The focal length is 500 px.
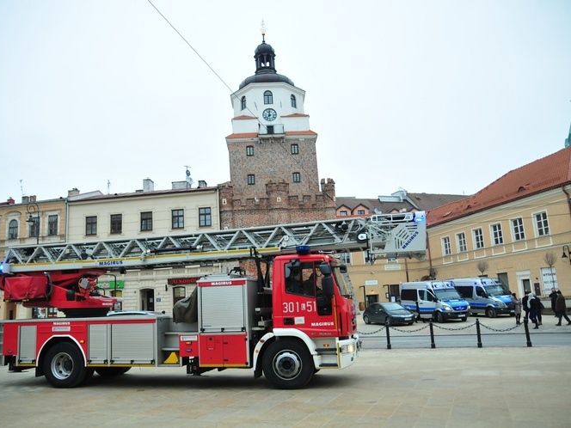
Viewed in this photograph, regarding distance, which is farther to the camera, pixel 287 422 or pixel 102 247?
pixel 102 247

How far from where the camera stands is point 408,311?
29.2m

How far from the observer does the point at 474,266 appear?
44505 mm

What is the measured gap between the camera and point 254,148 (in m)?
45.9

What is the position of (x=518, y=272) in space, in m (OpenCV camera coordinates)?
(17.96, 4.49, 39.38)

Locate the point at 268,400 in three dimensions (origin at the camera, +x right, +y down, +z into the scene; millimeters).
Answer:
(-313, 3461, 9370)

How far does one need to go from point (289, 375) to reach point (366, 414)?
9.34ft

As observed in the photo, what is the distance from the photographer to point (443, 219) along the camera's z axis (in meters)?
49.3

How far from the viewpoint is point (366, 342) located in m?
21.3

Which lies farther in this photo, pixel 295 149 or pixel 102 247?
pixel 295 149

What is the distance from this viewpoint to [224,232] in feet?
40.3

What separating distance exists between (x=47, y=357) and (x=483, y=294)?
2675 cm

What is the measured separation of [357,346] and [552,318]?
2178cm

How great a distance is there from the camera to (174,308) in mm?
11649

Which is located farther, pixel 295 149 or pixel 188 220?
pixel 295 149

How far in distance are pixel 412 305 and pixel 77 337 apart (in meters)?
24.6

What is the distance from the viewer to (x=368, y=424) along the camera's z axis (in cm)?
718

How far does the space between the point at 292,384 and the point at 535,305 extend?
18122 millimetres

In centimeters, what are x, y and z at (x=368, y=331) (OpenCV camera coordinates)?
(442, 626, 2701)

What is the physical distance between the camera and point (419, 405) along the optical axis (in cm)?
830

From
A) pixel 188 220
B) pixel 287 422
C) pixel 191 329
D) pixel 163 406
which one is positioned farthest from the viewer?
pixel 188 220

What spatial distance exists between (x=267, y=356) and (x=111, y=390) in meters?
3.81

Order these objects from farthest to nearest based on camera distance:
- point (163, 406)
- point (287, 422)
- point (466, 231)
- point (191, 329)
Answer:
point (466, 231), point (191, 329), point (163, 406), point (287, 422)
